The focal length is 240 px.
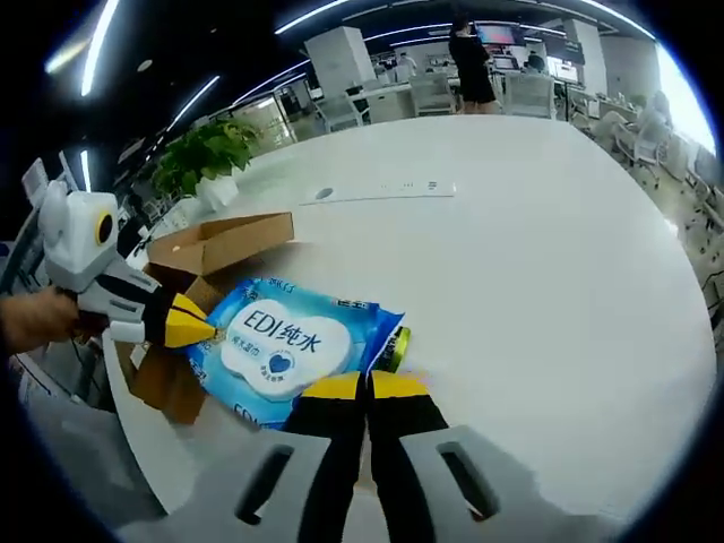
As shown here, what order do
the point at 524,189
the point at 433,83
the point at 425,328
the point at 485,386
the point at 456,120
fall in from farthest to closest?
1. the point at 433,83
2. the point at 456,120
3. the point at 524,189
4. the point at 425,328
5. the point at 485,386

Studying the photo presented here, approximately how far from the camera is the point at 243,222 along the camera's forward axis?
0.37m

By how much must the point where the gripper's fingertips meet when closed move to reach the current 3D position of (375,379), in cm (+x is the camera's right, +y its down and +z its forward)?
(-0.6, -0.4, -2.7)

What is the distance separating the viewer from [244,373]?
132mm

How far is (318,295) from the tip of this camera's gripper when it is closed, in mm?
70

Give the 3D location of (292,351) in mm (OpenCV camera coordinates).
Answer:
(-45, 53, 141)

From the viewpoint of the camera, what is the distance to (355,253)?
295 mm

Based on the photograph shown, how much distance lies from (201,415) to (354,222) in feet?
1.09

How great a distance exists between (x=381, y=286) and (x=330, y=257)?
91mm

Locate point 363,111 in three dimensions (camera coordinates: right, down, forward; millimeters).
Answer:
(11, -1867, 2400)

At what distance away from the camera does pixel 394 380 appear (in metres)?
0.10

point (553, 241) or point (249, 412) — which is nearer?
point (249, 412)

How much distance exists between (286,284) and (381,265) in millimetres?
115

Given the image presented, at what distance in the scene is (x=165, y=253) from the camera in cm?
36.9

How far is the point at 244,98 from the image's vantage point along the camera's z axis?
178.19 inches

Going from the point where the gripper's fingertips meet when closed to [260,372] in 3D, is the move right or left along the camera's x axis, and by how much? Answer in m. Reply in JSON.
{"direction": "left", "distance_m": 0.076}

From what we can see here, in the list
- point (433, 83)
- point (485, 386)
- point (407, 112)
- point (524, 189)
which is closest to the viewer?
point (485, 386)

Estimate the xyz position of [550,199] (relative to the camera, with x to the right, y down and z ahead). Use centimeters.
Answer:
(27.5, -10.0, 25.9)

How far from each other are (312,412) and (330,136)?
1.03 metres

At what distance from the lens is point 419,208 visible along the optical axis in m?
0.33

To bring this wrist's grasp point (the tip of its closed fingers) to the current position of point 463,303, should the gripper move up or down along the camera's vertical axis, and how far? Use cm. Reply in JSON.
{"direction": "up", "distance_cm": 2.3}

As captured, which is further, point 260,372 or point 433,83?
point 433,83

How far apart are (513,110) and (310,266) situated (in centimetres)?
211.0

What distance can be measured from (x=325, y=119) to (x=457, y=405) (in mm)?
3144

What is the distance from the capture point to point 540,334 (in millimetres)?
154

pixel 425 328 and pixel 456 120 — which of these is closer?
pixel 425 328

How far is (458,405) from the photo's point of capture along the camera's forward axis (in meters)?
0.14
